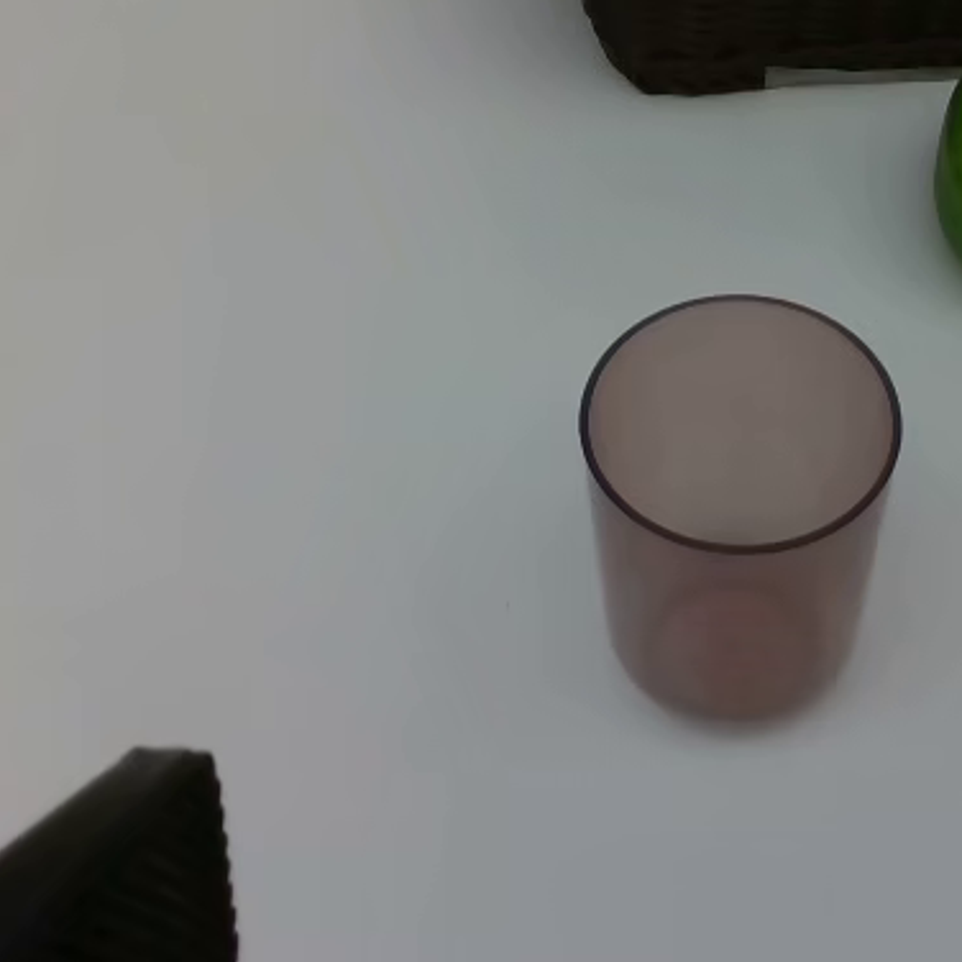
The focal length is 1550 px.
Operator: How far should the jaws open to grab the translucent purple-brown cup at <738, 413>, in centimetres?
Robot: approximately 6.2 cm
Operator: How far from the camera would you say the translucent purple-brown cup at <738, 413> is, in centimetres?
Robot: approximately 38.0 cm
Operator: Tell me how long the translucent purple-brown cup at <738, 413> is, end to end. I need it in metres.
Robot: approximately 0.106 m
